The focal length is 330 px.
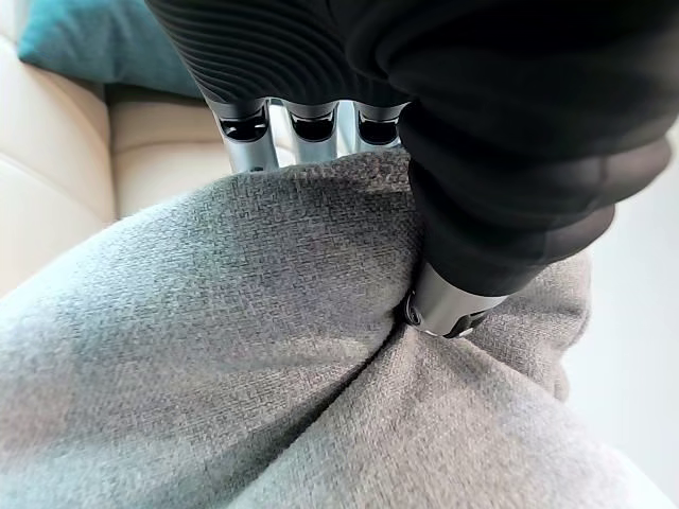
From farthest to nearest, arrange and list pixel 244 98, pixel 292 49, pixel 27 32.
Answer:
pixel 27 32 → pixel 244 98 → pixel 292 49

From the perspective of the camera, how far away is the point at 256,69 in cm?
7.8

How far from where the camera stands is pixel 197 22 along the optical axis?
0.214 ft

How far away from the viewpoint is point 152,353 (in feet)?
0.28

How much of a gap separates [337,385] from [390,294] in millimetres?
29

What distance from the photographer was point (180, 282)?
0.266 feet

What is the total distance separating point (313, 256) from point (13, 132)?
0.52m

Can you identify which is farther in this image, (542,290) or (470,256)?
(542,290)

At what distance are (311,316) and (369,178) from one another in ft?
0.12

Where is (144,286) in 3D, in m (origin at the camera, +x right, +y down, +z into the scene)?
(-0.049, 0.003, 0.082)

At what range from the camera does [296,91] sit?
0.08 metres

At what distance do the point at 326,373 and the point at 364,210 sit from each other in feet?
0.14

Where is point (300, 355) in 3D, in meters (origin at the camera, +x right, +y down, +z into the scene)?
(-0.012, 0.021, 0.085)

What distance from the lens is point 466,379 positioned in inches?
3.89

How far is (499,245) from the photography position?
0.210 feet

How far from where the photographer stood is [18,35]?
0.43 metres

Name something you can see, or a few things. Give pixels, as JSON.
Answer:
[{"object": "grey fabric", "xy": [266, 371]}]

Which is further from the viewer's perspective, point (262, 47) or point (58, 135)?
point (58, 135)
